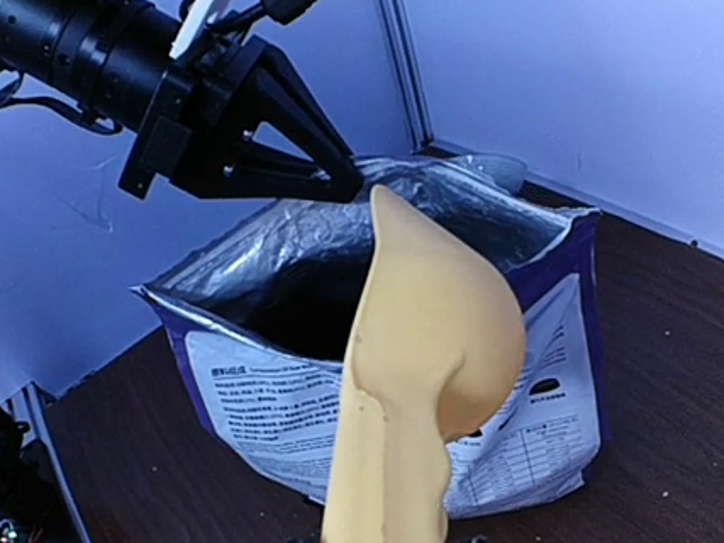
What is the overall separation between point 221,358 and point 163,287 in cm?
5.5

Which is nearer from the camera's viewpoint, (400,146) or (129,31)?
(129,31)

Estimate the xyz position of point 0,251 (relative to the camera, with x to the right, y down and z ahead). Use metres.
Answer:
(-0.448, -0.021, 0.619)

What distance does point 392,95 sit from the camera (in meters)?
0.900

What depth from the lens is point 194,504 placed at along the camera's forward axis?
513mm

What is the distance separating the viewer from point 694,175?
0.582 m

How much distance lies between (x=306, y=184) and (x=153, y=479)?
0.420 metres

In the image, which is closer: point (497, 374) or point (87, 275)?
point (497, 374)

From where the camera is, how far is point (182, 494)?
1.724 feet

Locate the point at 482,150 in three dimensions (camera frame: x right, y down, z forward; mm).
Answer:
(187, -188, 871)

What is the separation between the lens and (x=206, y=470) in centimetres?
54.3

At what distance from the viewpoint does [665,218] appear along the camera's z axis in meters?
0.652

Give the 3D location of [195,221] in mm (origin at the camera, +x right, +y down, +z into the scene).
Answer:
(-231, -69, 777)

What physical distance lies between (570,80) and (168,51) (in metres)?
0.563

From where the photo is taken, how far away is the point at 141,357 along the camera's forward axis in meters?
0.694

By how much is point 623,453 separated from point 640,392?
0.067m

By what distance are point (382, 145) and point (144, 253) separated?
0.417 m

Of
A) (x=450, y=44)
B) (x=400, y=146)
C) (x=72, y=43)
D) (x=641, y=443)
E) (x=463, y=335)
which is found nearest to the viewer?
(x=463, y=335)

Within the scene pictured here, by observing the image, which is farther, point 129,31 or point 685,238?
point 685,238

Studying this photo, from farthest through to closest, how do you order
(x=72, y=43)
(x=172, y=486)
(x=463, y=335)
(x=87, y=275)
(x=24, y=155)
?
(x=87, y=275) → (x=24, y=155) → (x=172, y=486) → (x=72, y=43) → (x=463, y=335)

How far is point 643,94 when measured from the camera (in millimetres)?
581

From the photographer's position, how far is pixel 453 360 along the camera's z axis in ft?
0.409

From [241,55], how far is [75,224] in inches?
21.03
